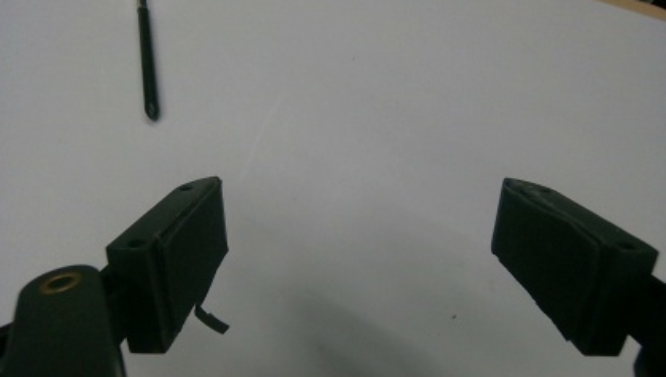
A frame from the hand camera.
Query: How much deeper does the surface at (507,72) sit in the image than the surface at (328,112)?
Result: 4.1 cm
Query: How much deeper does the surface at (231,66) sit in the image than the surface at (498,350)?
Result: 7.8 cm
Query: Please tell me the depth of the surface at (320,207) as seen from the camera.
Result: 15.9 cm
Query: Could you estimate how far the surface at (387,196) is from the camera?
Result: 16.6 cm
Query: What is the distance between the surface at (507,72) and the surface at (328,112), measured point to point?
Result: 13.5 cm
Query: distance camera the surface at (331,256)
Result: 14.5 cm
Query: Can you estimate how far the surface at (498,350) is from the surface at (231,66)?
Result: 20.0 cm
